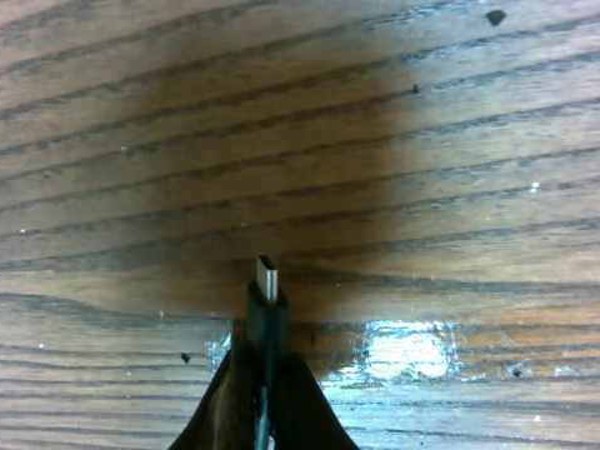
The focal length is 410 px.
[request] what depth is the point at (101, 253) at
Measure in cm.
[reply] 9.0 centimetres
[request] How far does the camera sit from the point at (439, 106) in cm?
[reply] 7.7 centimetres
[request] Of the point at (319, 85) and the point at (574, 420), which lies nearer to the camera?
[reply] the point at (319, 85)
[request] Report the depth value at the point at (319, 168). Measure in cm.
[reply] 8.2 centimetres
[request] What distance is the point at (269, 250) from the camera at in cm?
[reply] 8.8 centimetres
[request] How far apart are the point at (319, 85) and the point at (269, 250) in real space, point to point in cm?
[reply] 3.5 centimetres
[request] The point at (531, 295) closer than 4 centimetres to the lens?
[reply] no
